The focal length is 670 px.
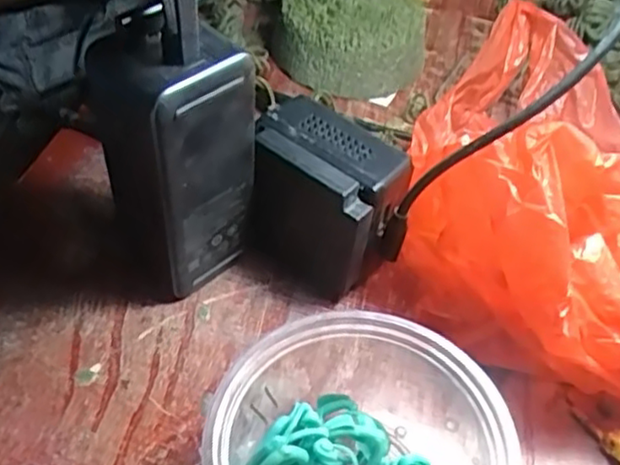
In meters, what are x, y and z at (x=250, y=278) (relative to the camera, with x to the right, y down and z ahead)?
(-0.033, 0.025, 0.368)

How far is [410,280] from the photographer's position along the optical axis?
0.36 meters

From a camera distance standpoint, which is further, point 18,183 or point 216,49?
point 18,183

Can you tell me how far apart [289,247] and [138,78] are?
0.12 metres

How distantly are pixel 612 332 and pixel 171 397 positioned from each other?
0.20m

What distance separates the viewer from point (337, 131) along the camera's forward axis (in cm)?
33.9

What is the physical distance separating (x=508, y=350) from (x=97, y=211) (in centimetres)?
23.8

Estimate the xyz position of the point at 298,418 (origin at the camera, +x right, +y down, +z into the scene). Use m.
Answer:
(-0.005, 0.073, 0.264)

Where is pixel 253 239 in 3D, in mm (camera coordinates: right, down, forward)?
(-30, 4, 360)

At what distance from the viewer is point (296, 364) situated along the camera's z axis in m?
0.33

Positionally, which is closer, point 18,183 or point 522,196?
point 522,196

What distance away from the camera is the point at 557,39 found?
41.5 cm

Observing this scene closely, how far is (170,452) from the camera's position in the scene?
0.988 ft

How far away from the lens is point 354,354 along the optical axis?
1.113ft

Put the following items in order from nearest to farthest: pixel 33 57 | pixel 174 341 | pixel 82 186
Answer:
pixel 174 341
pixel 82 186
pixel 33 57

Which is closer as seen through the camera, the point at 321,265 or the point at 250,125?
the point at 250,125

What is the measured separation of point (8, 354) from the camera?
0.33m

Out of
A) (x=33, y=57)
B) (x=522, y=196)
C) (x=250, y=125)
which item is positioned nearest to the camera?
(x=522, y=196)

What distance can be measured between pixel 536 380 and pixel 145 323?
20.2cm

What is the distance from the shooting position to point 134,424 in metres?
0.31

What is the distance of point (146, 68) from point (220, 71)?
0.03 meters

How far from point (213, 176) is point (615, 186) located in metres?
0.18

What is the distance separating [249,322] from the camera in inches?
13.75
